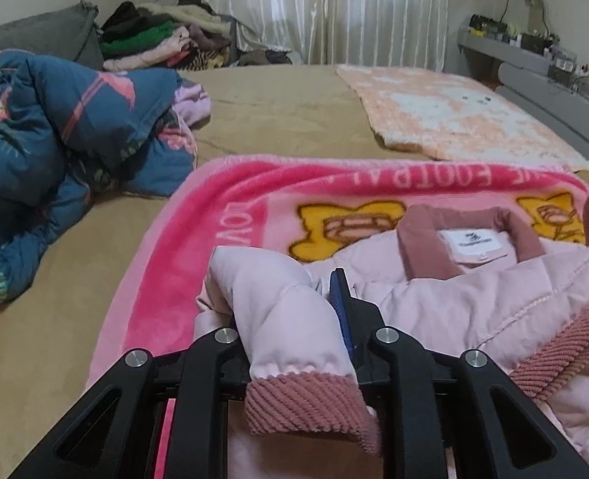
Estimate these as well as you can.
Check: pixel column 240, row 30 nearer than 360 cm to camera?
A. Yes B. No
A
Out of pixel column 424, row 137 and pixel column 364, row 83, which one is the farther away?
A. pixel column 424, row 137 B. pixel column 364, row 83
B
Let me know the depth of pixel column 420, row 159.
A. 28.5 cm B. 54.6 cm C. 14.9 cm D. 104.7 cm
B
Would you say pixel column 468, row 213 sits under 20 cm away from the camera?
A. Yes B. No
B
Work out how far pixel column 404, row 379 is from the camera's viewpoint.
A. 1.6 cm B. 6.2 cm C. 3.2 cm
B
